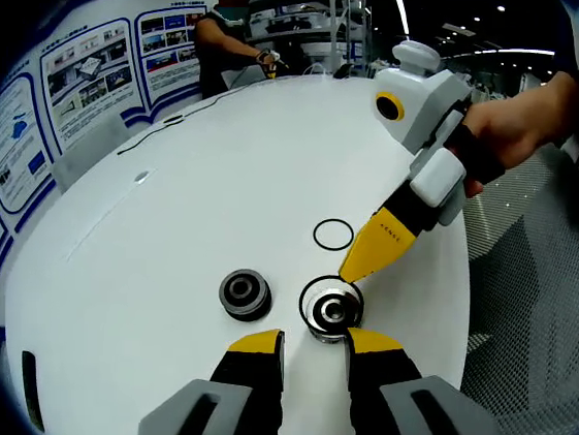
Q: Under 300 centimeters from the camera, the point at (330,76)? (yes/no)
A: yes
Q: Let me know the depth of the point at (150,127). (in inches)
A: 32.6 inches
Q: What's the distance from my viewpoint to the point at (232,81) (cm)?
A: 125.3 centimeters
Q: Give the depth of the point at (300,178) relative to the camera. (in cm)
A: 31.4 centimeters
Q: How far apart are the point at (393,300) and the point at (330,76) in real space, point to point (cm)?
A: 152.7 centimeters
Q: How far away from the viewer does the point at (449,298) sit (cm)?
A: 15.2 centimeters
